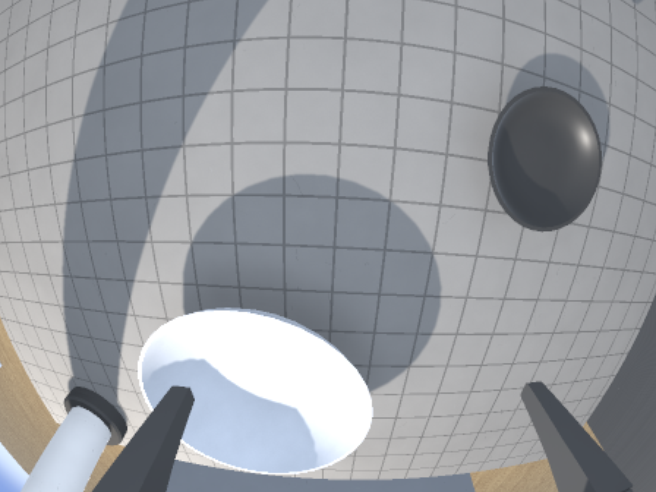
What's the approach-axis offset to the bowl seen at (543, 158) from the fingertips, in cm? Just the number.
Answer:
13.3
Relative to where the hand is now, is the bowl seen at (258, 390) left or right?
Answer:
left
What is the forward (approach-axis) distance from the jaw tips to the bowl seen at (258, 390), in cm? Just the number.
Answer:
12.8
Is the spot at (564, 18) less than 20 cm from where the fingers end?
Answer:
no
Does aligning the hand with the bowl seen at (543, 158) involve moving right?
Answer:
yes
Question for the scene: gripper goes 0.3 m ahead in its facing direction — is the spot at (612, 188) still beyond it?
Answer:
no
